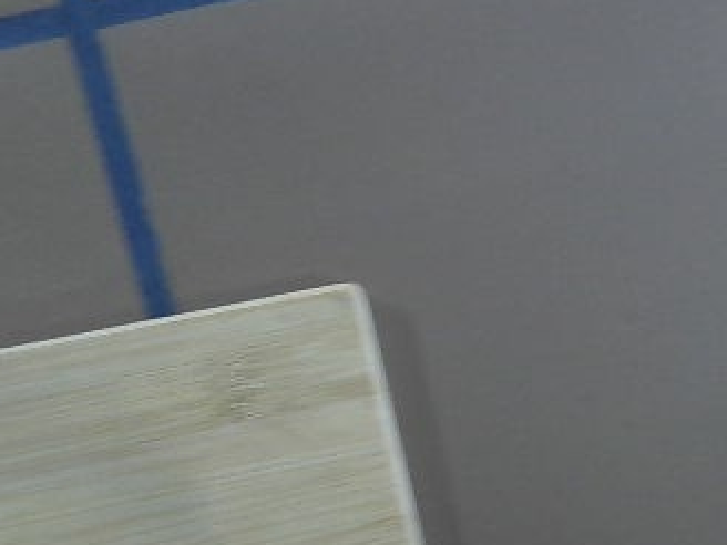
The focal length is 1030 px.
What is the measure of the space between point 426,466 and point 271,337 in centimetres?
6.4

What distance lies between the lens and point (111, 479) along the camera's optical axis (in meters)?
0.315

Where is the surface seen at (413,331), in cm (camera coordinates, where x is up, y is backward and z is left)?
(-1.9, -33.2, -1.6)

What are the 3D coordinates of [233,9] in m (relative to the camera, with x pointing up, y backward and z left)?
(0.083, -0.343, 0.040)

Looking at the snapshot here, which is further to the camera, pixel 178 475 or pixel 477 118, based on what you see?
pixel 477 118

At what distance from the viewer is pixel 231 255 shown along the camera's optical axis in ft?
1.104

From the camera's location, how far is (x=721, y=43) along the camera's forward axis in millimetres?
341

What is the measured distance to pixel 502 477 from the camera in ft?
1.067

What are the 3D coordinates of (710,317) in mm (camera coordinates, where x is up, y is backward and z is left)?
(-15, -329, -114)

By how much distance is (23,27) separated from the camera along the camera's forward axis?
1.124ft

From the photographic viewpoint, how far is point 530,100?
1.113 feet

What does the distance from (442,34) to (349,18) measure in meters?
0.030

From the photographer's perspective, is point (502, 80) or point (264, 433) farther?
point (502, 80)

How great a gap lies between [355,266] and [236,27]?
0.277 ft

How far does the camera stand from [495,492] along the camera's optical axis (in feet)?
1.065

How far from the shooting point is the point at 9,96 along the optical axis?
1.116 feet

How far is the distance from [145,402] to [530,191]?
0.451 feet

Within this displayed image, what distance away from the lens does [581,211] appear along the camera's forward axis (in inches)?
13.17

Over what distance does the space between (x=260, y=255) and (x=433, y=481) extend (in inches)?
3.57

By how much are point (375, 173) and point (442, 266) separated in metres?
0.037
